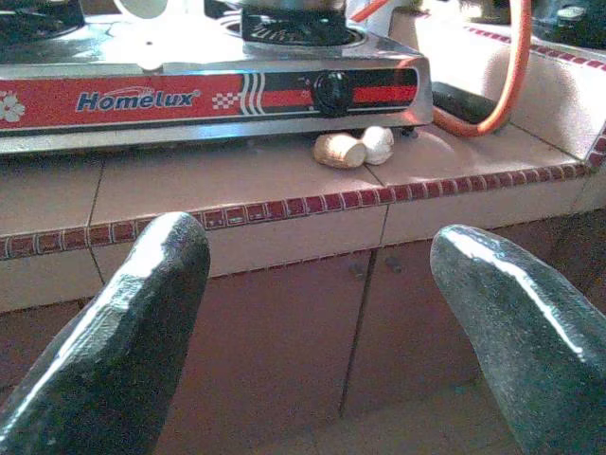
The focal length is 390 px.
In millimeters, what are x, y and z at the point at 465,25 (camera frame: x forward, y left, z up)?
(638, -265, 335)

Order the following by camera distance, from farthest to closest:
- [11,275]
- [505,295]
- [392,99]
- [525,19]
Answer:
1. [392,99]
2. [525,19]
3. [11,275]
4. [505,295]

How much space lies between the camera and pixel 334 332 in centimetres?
59.2

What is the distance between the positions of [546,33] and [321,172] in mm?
420

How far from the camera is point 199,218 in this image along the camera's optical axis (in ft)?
1.118

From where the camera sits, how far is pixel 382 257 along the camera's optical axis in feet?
1.691

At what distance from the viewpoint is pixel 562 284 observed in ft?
0.223

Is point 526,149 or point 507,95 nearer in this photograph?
point 507,95

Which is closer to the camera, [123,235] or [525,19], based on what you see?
[123,235]

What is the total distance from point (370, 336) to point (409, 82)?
15.51 inches

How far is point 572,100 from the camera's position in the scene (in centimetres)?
47.4

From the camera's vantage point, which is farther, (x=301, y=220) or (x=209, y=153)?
(x=209, y=153)

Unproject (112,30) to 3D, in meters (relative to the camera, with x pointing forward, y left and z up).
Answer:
(0.493, 0.253, 0.252)

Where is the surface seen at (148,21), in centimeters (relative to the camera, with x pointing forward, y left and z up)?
(54.9, 22.9, 29.4)

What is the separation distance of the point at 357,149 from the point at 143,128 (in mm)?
217

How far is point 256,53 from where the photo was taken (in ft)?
1.412

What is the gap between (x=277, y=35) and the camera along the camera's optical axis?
48.8 cm

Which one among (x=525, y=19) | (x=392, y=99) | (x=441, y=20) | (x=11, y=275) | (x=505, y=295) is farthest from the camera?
(x=441, y=20)

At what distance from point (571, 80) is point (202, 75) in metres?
0.443

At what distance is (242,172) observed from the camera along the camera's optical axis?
15.62 inches

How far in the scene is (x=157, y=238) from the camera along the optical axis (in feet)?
0.270

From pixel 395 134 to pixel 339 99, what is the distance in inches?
4.22

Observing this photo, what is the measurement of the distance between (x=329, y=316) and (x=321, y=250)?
0.633ft
